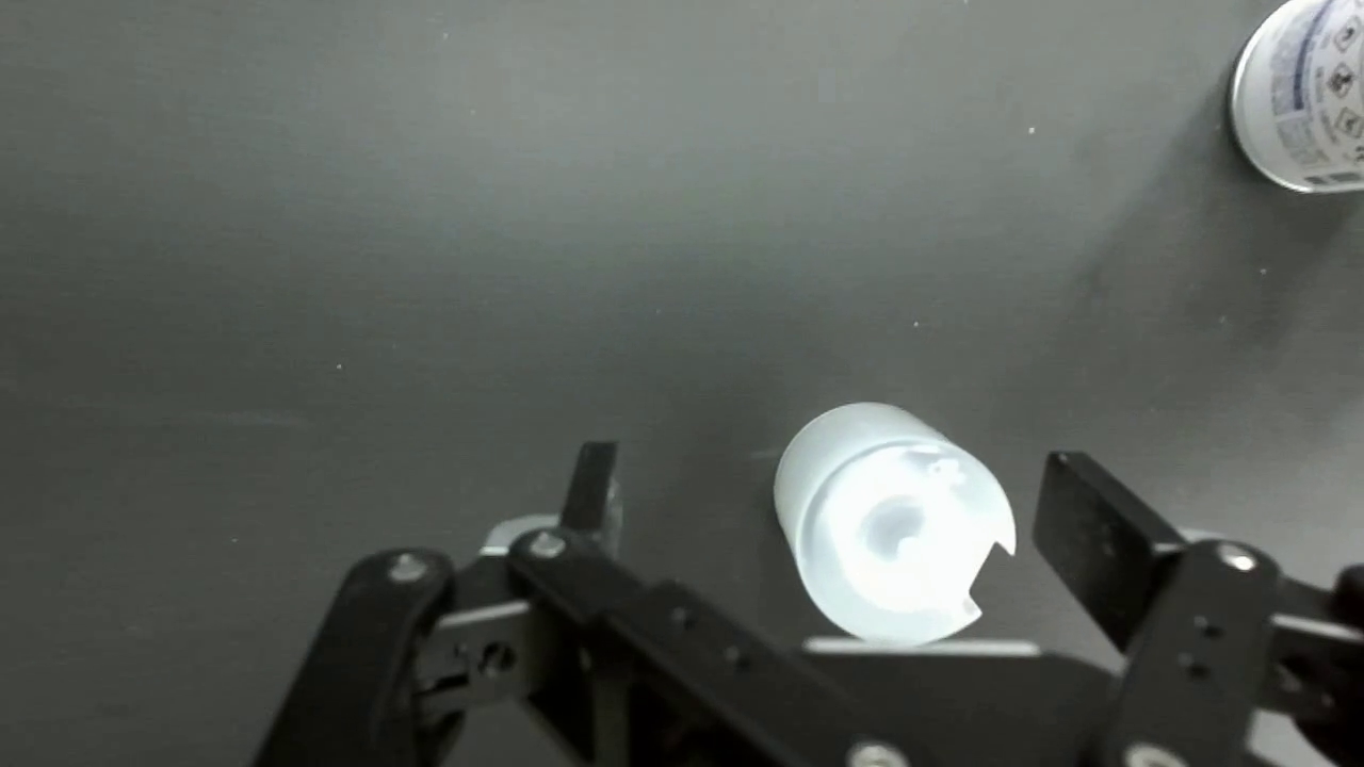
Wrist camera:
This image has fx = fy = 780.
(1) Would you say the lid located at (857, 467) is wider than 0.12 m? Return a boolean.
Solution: false
